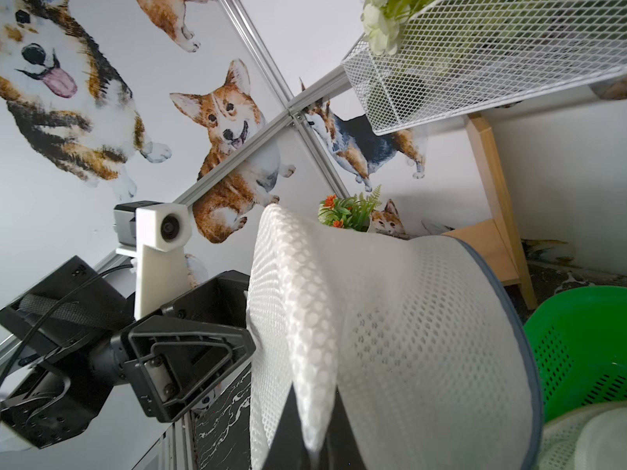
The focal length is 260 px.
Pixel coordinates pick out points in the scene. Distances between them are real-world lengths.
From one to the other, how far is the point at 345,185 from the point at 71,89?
2.198 feet

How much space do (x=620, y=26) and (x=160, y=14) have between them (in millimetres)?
757

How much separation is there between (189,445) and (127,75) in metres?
0.800

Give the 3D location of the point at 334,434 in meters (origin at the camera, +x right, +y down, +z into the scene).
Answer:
(0.005, 0.044, 0.062)

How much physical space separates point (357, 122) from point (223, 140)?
34.1cm

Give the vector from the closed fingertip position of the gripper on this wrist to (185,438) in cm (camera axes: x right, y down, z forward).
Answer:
(-31.6, 41.8, 55.0)

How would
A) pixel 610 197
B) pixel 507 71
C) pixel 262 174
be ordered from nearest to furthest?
1. pixel 507 71
2. pixel 610 197
3. pixel 262 174

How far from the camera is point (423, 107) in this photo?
1.050 ft

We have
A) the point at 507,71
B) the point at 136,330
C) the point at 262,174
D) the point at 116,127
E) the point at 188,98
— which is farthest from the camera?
the point at 262,174

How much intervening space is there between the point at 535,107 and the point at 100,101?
0.778 metres

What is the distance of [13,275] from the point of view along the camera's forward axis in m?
0.523

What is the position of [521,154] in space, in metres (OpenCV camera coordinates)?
(0.317, -0.114, 0.400)

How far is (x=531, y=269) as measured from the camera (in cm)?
47.0

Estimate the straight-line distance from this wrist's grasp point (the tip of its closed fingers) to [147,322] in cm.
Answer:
14.6

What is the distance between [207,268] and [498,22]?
69.7 centimetres

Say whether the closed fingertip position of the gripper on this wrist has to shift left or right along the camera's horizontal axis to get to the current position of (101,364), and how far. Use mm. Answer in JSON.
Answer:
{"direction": "left", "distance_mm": 173}

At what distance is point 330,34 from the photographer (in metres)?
0.509

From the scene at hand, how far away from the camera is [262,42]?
674mm

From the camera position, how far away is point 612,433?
0.832 ft

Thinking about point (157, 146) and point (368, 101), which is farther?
point (157, 146)

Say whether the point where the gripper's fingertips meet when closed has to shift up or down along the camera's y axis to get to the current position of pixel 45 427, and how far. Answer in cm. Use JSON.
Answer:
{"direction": "down", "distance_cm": 9.1}

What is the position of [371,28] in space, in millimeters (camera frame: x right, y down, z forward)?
(59, -195, 268)

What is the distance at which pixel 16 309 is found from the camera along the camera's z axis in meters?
0.203

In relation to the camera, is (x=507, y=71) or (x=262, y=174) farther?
(x=262, y=174)

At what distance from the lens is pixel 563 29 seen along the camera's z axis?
0.203 meters

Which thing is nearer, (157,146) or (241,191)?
(157,146)

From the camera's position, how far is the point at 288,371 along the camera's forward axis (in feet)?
0.415
